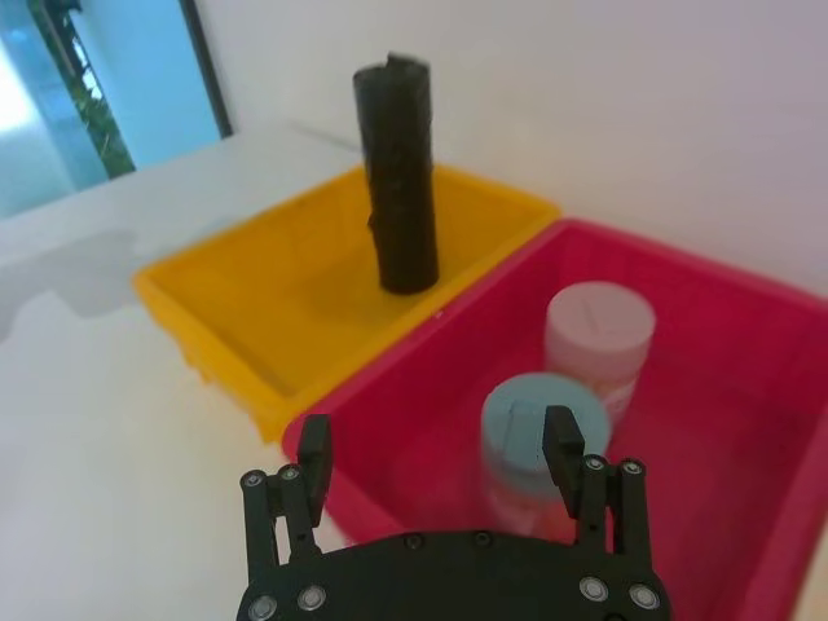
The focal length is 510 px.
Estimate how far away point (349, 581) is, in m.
0.103
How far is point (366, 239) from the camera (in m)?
0.462
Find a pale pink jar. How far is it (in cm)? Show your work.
Pixel: (598, 330)
Endpoints: (545, 320), (642, 364)
Size in pixels = sqrt((642 - 545)**2 + (364 - 320)**2) = 107 px
Real size ~ 5.0 cm
Depth = focal length * real size / size in pixels = 510 * 5.0 / 107 = 23.8 cm
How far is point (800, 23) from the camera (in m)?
0.296
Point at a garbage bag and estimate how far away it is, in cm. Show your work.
Pixel: (399, 181)
Endpoints: (390, 55), (402, 295)
Size in pixels = sqrt((402 - 390)**2 + (295 - 55)**2) = 240 px
Real size ~ 17.0 cm
Depth = focal length * real size / size in pixels = 510 * 17.0 / 240 = 36.1 cm
